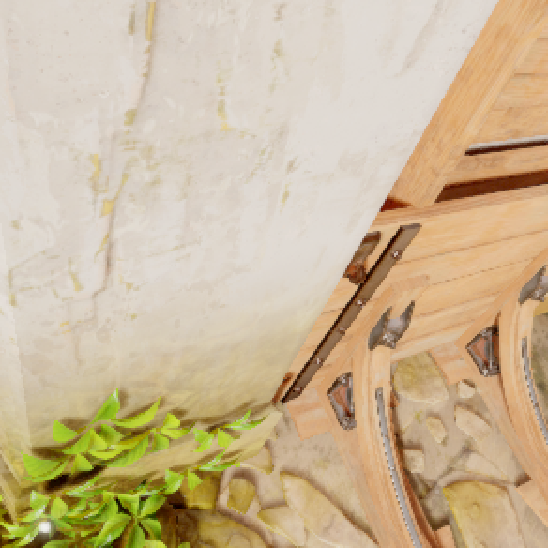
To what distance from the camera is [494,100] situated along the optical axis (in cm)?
186

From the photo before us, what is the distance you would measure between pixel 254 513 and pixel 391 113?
2.40 metres

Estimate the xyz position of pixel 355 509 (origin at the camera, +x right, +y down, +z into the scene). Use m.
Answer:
(0.44, 1.18, 3.28)

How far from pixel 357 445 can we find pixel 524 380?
107 cm

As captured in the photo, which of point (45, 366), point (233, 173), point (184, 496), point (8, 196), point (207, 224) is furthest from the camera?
point (184, 496)

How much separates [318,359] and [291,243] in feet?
5.03

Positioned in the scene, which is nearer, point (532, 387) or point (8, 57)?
point (8, 57)

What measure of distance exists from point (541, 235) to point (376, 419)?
1251 mm

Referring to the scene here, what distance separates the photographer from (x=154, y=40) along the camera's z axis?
94 centimetres

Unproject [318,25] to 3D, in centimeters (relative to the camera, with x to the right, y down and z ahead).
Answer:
(8, -45, 102)

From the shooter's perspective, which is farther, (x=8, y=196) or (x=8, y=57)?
(x=8, y=196)

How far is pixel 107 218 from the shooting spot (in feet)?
4.20

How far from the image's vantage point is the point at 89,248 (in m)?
1.34

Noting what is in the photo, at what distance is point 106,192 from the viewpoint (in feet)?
3.96

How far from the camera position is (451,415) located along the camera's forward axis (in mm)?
3692

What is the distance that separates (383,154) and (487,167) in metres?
1.39

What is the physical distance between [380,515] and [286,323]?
1589 mm

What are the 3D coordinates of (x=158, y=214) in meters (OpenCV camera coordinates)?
(-0.25, -0.14, 1.33)

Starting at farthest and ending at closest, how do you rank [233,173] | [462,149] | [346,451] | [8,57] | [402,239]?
[346,451] → [402,239] → [462,149] → [233,173] → [8,57]

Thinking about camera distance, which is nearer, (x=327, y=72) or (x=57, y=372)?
(x=327, y=72)

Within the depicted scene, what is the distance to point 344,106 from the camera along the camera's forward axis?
4.06 ft

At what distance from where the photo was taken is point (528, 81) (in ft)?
7.12

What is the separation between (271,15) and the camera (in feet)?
3.18
